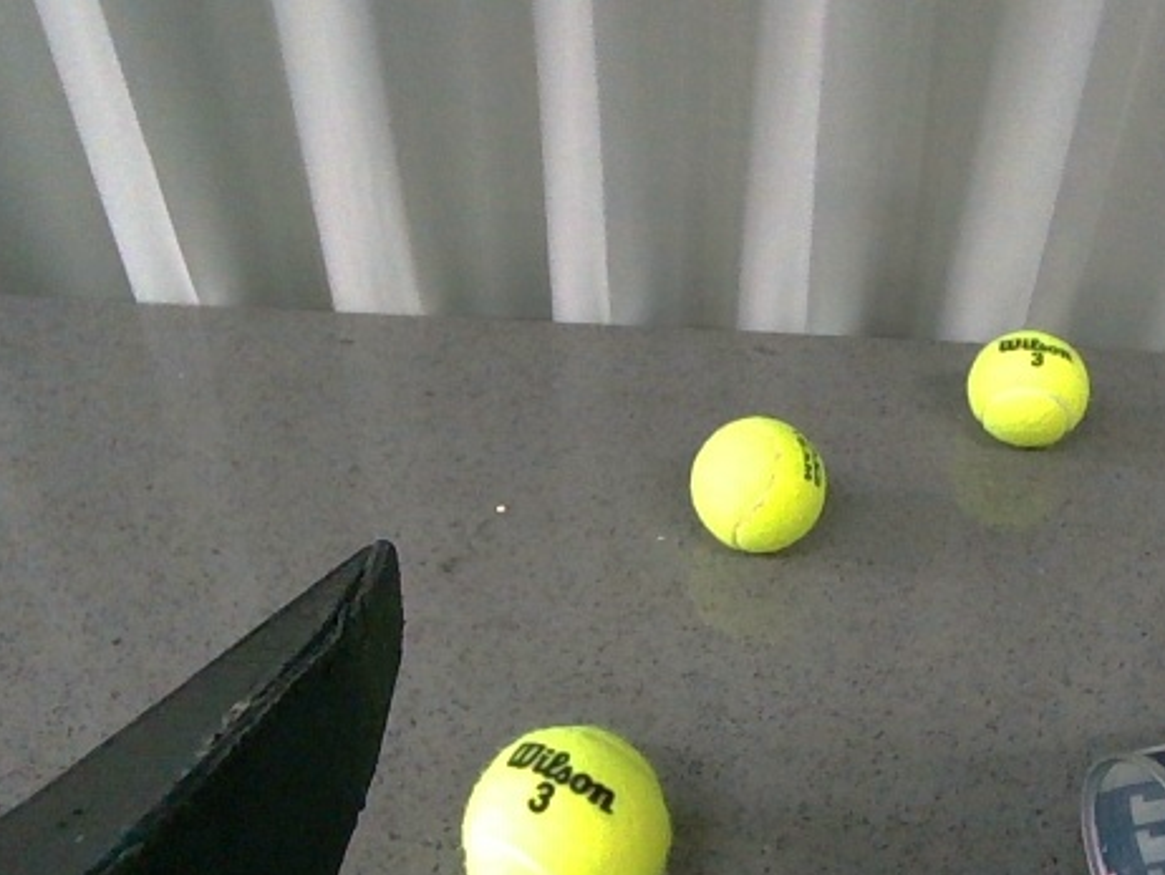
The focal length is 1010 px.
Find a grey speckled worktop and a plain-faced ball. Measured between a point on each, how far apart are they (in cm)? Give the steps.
Grey speckled worktop: pixel (213, 440), depth ≈ 56.7 cm
Plain-faced ball: pixel (762, 482), depth ≈ 48.1 cm
Offset across the image ≈ 30.7 cm
Depth offset = 56.7 - 48.1 = 8.6 cm
Total distance = √(offset across the image² + depth offset²) = √(30.7² + 8.6²) = 31.9 cm
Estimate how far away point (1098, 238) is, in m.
0.690
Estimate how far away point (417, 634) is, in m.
0.451
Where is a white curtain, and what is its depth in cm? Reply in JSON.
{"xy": [666, 8], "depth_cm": 60.9}
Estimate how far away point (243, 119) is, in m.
0.661
